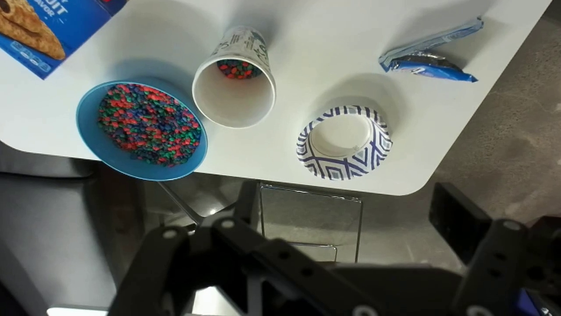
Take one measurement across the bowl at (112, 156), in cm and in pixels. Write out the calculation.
Real size ~ 16.9 cm
Edges: (78, 130), (204, 130)
Size in pixels = 204 - 78 = 126 px
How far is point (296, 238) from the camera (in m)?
2.089
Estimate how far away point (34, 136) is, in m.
0.532
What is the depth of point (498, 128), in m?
1.499
